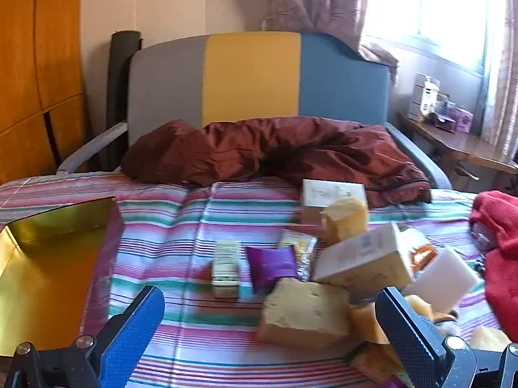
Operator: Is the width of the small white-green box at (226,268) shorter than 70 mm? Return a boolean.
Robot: True
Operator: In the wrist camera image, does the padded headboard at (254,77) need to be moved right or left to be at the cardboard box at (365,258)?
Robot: Right
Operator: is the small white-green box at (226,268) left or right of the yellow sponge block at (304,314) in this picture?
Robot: Left
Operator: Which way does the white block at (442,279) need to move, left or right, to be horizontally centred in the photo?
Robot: Left
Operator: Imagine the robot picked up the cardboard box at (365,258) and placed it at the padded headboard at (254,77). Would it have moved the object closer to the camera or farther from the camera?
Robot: Farther
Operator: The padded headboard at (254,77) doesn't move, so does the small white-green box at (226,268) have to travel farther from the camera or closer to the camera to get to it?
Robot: Farther
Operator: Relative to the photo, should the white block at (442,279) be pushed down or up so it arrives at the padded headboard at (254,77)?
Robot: Up
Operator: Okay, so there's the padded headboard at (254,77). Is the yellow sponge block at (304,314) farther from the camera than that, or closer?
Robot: Closer
